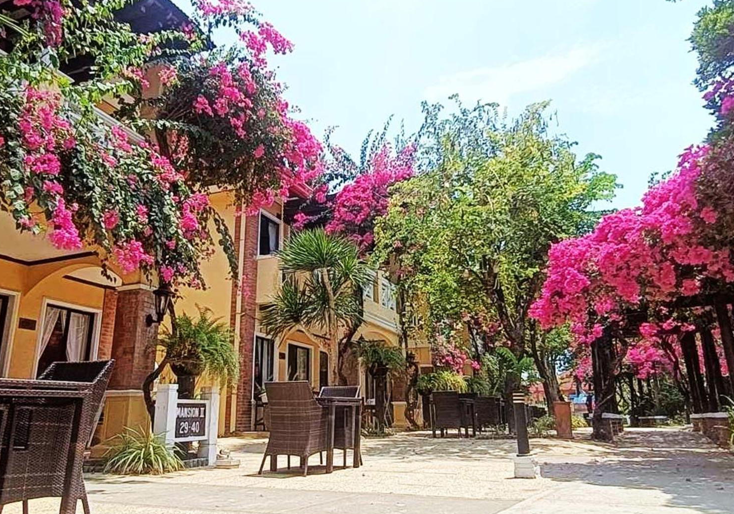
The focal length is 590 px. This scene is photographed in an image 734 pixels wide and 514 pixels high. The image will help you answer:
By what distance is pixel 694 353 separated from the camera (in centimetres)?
1299

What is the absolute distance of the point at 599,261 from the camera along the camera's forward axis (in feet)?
25.0

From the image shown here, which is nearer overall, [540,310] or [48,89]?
[48,89]

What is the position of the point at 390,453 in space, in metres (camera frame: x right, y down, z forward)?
(0.34, 3.07, 9.28)

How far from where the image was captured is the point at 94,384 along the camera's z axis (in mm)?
3020

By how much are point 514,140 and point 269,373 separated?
8218 mm

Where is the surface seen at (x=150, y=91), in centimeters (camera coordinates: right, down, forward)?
(-337, -257, 889)

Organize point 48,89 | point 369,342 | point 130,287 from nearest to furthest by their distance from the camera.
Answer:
point 48,89, point 130,287, point 369,342

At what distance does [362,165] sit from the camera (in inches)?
724

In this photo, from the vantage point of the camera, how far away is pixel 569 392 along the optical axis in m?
36.5

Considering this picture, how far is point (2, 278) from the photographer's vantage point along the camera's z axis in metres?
8.51

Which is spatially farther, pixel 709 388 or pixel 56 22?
pixel 709 388

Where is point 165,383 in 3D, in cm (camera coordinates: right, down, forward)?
(-343, 214, 976)

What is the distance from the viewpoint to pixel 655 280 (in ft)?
24.4

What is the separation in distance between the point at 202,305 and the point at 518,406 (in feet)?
23.6

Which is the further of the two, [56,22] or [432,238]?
[432,238]

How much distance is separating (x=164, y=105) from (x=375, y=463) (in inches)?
219

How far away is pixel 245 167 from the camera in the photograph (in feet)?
27.4

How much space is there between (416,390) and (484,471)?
31.5ft

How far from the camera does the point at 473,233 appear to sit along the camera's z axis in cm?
1276

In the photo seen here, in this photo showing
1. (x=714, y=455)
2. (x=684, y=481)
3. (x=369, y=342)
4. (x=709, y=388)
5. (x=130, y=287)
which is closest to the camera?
(x=684, y=481)

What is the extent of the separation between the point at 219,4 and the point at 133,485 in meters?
6.34

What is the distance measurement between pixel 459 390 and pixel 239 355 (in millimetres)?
5906
